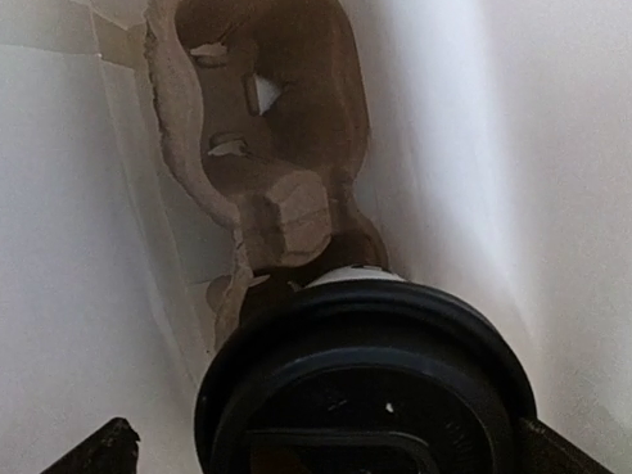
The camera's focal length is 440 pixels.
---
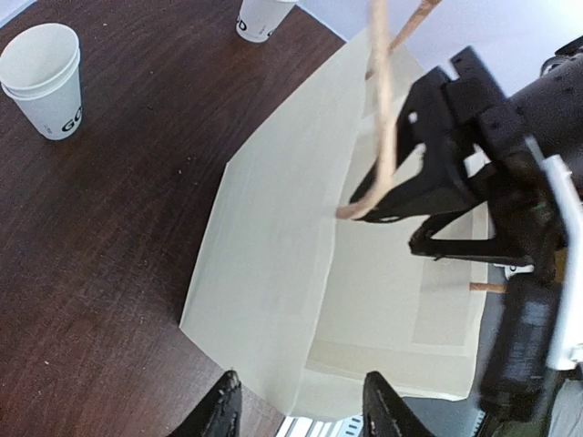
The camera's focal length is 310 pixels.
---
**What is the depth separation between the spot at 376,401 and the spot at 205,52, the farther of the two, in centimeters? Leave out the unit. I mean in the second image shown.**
33.4

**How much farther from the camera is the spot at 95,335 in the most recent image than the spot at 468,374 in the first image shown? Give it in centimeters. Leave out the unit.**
18.5

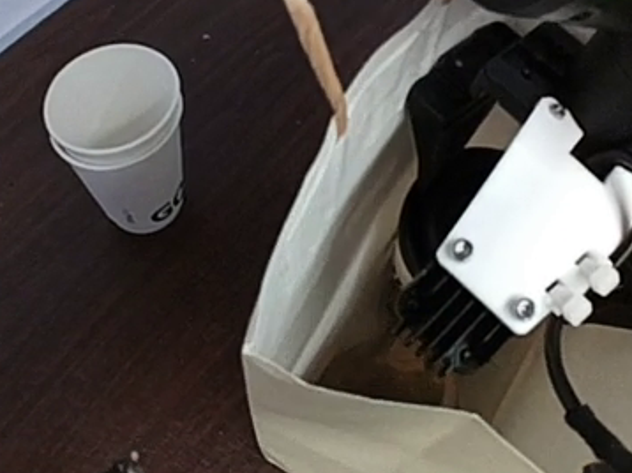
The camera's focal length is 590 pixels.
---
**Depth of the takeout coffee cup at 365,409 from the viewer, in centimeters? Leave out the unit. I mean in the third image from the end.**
9.0

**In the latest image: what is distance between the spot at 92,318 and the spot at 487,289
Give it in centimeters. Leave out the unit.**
32.4

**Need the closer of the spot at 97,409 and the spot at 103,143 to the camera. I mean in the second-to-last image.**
spot at 97,409

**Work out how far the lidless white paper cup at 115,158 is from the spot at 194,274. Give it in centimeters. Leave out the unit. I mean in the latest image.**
12.2

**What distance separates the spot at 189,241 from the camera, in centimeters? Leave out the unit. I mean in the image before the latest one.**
34.6

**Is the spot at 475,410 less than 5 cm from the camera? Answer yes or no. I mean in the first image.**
no

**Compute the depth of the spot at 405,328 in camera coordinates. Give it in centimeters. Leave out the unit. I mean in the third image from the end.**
9.4

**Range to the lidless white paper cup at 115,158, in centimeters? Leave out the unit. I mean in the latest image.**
33.7

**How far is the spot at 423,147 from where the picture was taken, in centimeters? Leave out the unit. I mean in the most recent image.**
23.7

